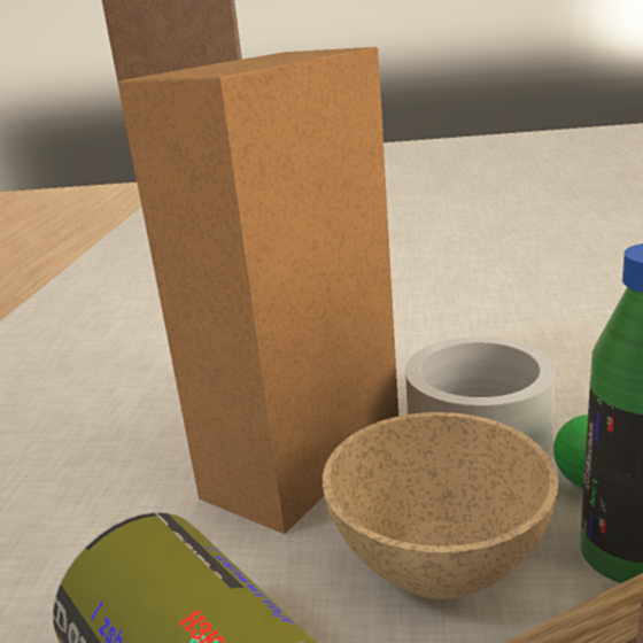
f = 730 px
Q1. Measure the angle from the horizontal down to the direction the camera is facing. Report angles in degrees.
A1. around 23°

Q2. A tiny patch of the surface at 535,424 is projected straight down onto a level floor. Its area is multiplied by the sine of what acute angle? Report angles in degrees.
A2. around 0°

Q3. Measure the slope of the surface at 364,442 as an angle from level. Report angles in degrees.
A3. around 83°

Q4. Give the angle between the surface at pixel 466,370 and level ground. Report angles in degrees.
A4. around 90°

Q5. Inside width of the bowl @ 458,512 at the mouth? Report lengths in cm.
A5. around 10.6 cm

